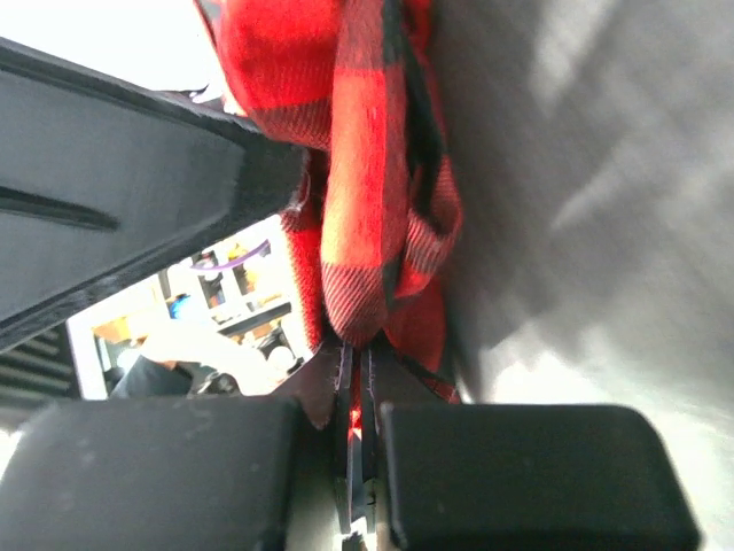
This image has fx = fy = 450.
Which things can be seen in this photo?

In view are a bunched piece of cloth, dark gripper parts, a grey surface, and a bright, cluttered background with shelves.

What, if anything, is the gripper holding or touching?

The gripper is touching a red and black checked cloth, which looks pinched between its fingers.

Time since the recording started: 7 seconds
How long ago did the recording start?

The recording started 7 seconds ago.

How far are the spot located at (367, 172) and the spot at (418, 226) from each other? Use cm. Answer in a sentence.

They're about 2.1 cm apart.

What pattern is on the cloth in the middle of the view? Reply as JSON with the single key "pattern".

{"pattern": "plaid"}

